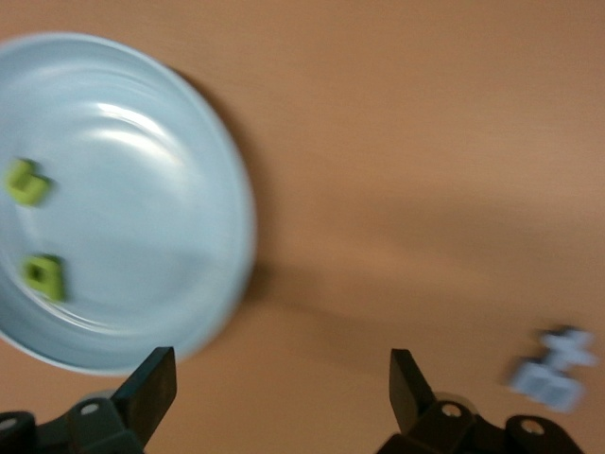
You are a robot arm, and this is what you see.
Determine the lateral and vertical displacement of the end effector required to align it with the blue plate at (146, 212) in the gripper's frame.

Left: 9.0 cm, up: 6.8 cm.

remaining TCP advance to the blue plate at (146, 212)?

Approx. 7.2 cm.

